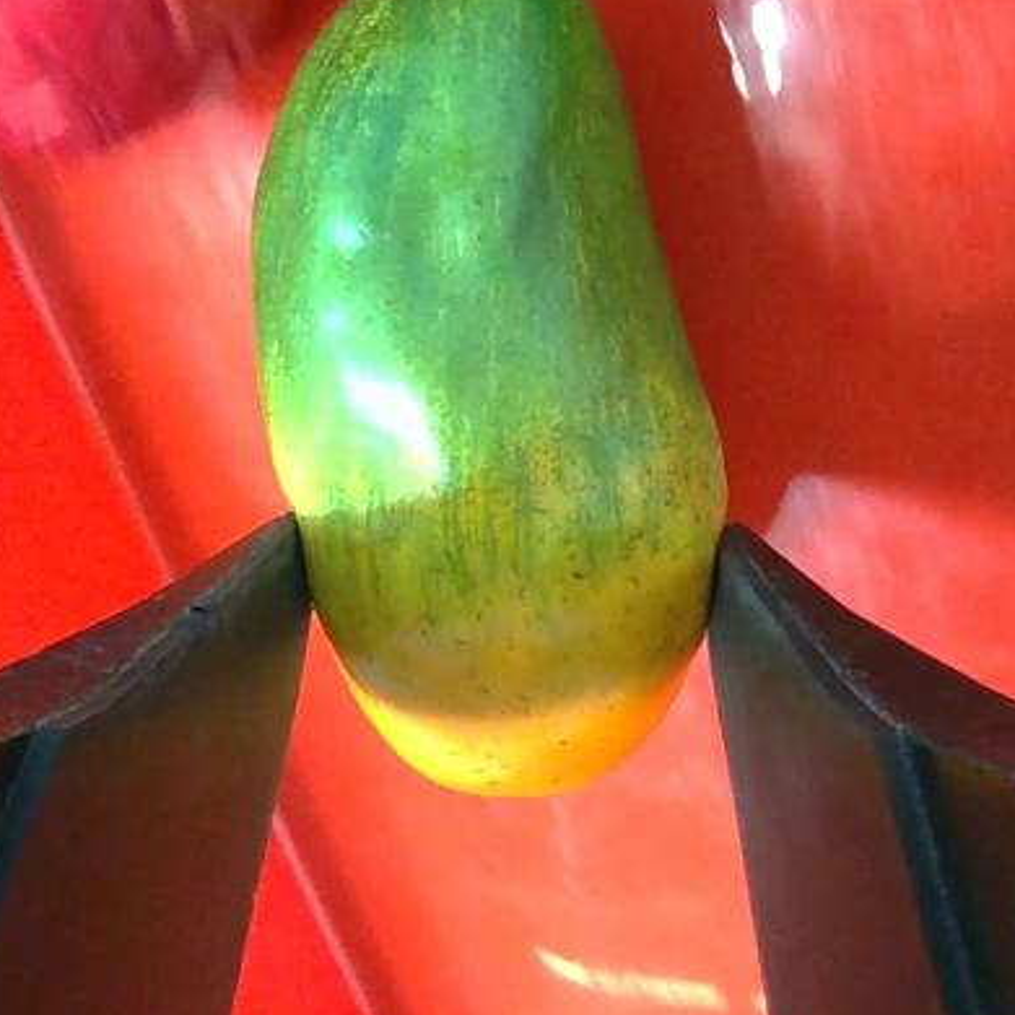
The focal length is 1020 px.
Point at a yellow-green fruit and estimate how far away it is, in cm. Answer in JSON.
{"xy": [497, 434], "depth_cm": 11.9}
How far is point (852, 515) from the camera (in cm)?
16.4
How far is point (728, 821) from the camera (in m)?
0.198
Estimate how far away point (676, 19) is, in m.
0.148
